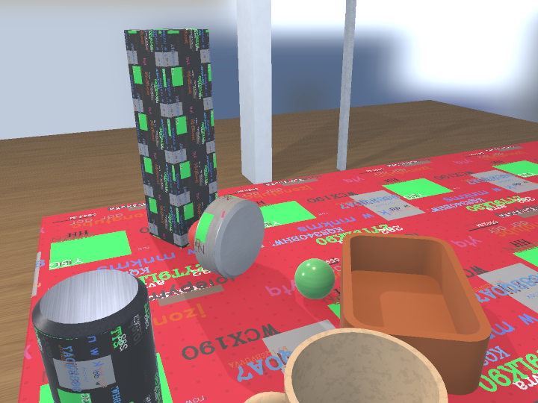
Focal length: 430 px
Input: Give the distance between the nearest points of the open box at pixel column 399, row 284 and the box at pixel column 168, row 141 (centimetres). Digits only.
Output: 18
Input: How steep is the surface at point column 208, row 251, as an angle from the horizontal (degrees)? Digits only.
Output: 87
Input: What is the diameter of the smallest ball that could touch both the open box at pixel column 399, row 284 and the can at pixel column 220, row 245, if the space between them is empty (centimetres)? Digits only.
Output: 9
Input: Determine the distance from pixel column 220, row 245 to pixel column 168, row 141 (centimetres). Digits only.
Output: 14
